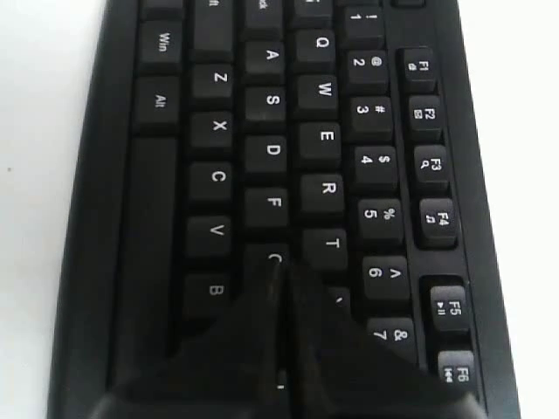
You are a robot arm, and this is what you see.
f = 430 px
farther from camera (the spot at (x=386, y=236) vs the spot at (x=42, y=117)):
The spot at (x=42, y=117).
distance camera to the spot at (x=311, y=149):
15.1 cm.
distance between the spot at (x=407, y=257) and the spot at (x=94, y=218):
10.6 cm.
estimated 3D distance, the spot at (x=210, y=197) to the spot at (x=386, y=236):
6.0 cm.
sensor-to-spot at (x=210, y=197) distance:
14.6 cm.
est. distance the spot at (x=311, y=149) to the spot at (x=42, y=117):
10.8 cm.
